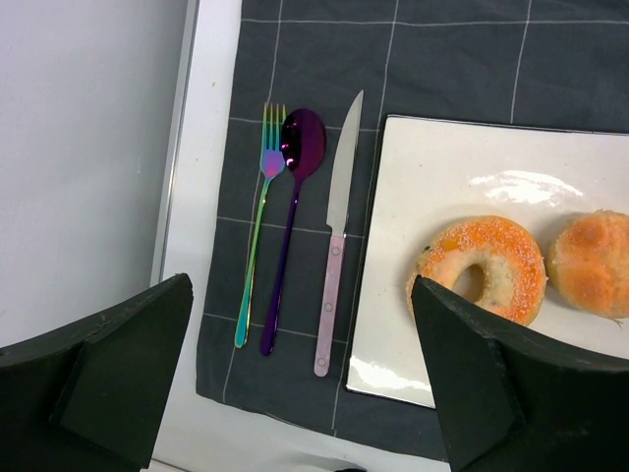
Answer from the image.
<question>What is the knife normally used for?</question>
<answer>It is normally used for cutting food.</answer>
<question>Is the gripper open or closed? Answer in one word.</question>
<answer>Open</answer>
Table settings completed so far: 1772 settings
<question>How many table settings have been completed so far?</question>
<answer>So far, 1772 table settings have been completed.</answer>
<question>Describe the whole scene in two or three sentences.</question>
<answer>A dark cloth with a light grid pattern lies on a white surface, with a rainbow-coloured fork, a purple spoon and a pink-handled knife set out side by side. To their right is a white plate holding a seeded bagel and a round bun. Two dark gripper fingers reach in from the bottom of the view.</answer>
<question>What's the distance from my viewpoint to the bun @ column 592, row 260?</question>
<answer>about 23.7 centimeters</answer>
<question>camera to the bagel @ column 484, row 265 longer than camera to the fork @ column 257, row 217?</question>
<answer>nope</answer>
